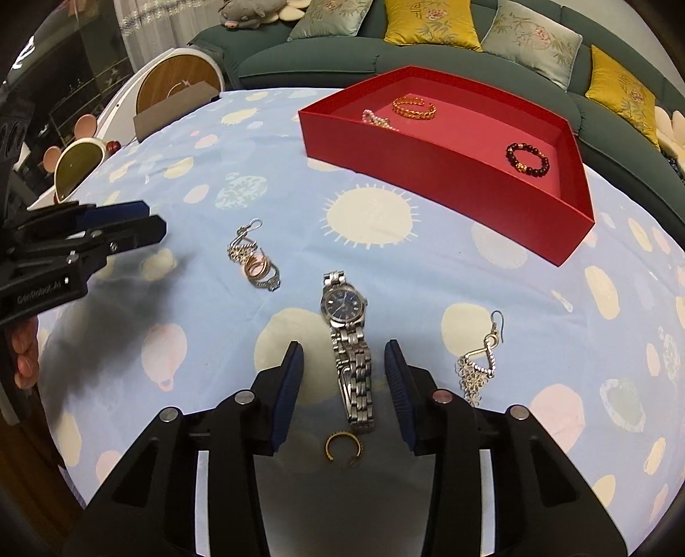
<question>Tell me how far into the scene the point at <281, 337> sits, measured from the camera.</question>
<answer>Maybe 138mm.</answer>
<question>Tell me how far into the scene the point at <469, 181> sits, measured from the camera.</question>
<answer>Maybe 152mm.</answer>
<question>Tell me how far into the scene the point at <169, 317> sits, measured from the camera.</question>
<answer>Maybe 149mm.</answer>
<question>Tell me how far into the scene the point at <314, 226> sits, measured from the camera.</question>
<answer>Maybe 181mm.</answer>
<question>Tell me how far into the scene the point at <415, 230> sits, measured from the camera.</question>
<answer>Maybe 171mm.</answer>
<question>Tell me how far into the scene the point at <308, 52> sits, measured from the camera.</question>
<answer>Maybe 749mm.</answer>
